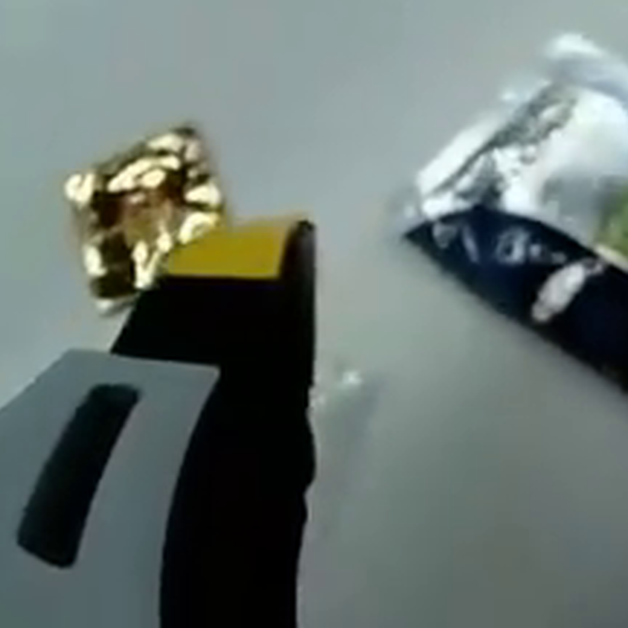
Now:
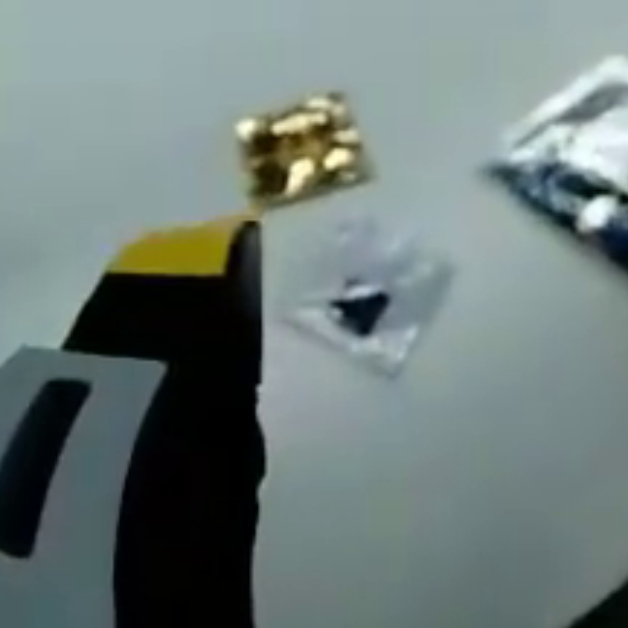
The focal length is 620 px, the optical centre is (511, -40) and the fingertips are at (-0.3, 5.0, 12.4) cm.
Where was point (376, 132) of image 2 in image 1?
[244, 182]
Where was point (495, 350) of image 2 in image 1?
[442, 502]
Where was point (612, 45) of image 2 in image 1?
[551, 26]
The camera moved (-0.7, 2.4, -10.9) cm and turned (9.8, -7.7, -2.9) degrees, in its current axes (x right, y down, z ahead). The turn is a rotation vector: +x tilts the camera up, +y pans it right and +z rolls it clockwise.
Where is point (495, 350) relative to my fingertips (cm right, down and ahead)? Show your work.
Match in image 1: (442, 502)
Lens distortion: too large to triangulate
Depth: about 21.2 cm
Right of the camera: about -0.6 cm
Down from the camera: about 15.6 cm
From the fingertips = (right, down, depth) - fingertips = (-0.6, 15.6, 21.2) - (-0.3, 5.0, 12.4) = (-0.3, 10.6, 8.8) cm
Would closing now pinch that exact spot? no
